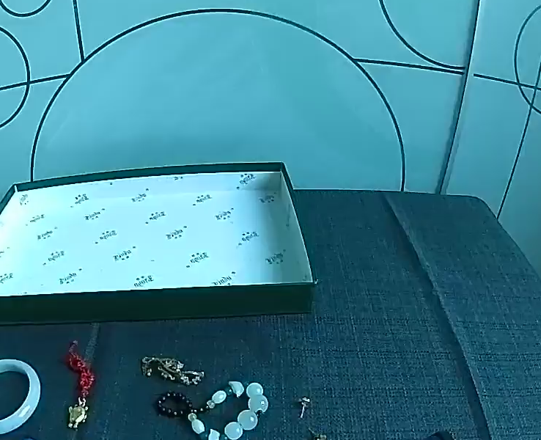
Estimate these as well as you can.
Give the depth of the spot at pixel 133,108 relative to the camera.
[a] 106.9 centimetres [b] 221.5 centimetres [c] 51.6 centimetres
[c]
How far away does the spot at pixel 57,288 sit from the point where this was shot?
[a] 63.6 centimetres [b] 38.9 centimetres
[b]
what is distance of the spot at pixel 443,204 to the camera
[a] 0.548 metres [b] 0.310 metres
[a]
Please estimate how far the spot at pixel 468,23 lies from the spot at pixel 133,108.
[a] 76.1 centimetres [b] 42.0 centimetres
[b]
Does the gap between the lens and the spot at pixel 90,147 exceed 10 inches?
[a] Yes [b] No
[a]
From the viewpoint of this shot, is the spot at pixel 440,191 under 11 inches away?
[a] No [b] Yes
[a]
